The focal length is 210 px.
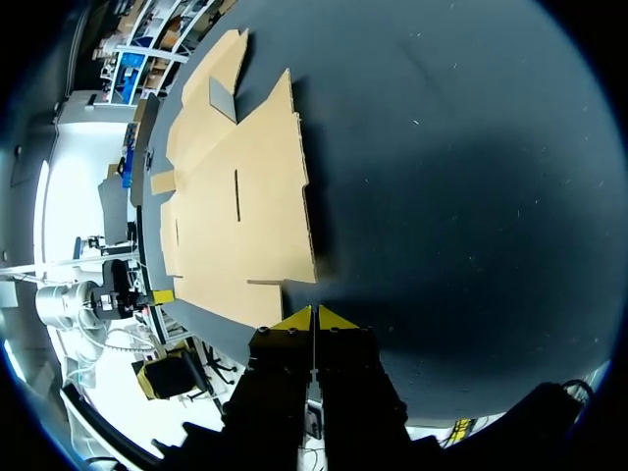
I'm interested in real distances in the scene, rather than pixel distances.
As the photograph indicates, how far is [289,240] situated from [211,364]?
2545 mm

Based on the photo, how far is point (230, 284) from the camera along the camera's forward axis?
6.95 inches

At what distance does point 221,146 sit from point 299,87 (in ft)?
0.34

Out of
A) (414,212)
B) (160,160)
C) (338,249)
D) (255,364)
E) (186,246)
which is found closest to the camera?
(255,364)

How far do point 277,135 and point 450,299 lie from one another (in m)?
0.14

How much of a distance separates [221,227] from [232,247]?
0.087 ft

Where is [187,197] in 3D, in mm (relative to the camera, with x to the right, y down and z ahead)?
(-173, -52, 238)

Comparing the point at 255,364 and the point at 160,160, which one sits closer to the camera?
the point at 255,364

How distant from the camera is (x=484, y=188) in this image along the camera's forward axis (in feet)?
0.21

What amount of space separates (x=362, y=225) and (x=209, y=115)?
0.23m

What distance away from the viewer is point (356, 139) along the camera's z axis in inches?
3.82

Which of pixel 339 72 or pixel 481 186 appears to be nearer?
pixel 481 186

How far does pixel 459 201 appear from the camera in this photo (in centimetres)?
7.1

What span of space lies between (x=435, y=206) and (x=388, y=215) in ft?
0.07

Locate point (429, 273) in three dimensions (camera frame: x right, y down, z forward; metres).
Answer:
(0.050, 0.016, 0.081)

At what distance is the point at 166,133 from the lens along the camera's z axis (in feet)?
1.19

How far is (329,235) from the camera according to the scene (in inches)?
4.35

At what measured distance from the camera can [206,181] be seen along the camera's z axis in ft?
0.65

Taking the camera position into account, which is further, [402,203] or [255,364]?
[402,203]

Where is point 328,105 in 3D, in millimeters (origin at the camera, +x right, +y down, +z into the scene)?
(7, -77, 105)

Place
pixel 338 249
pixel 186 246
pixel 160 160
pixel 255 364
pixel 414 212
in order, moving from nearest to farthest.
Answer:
pixel 255 364
pixel 414 212
pixel 338 249
pixel 186 246
pixel 160 160

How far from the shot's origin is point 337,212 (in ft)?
0.35

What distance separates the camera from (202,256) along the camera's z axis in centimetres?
21.2
